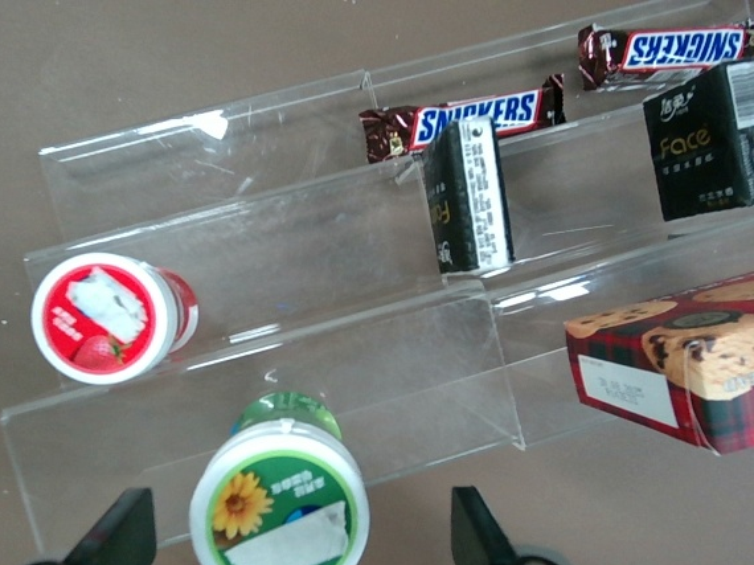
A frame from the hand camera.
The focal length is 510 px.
Q1. If a box is put right beside the green gum at (278, 510) on its left-hand side in the picture, is it horizontally closer to the red gum at (109, 319) than the green gum at (278, 510) is?
A1. Yes.

Q2. After mirroring the image top-to-bottom, on which side of the gripper, left or right, would the red gum at (109, 319) sit?
A2. Left.

Q3. Which of the red gum at (109, 319) or the green gum at (278, 510) would a wiper moving downward from the image's top border reach sooner?
A3. The red gum.

